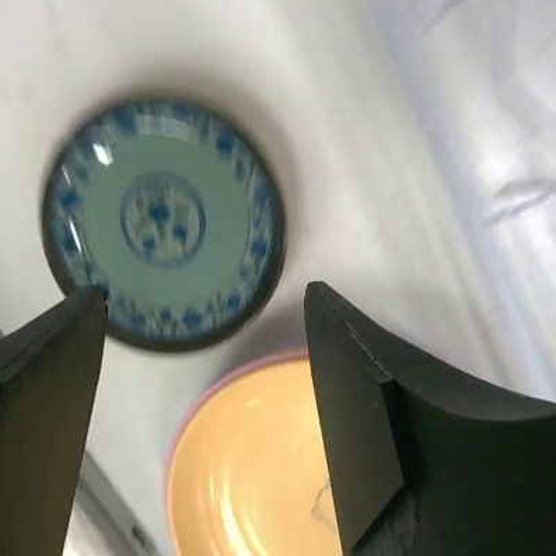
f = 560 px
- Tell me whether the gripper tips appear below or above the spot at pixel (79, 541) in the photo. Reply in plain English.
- In the photo, the gripper tips are above the spot at pixel (79, 541).
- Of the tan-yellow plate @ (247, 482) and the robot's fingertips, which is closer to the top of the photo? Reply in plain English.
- The robot's fingertips are nearer the top of the photo than the tan-yellow plate @ (247, 482).
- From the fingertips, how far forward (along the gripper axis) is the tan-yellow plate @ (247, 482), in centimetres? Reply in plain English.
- In the pointing direction, the distance still to close between the jaws and the tan-yellow plate is 0.7 cm.
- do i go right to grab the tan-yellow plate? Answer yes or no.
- yes
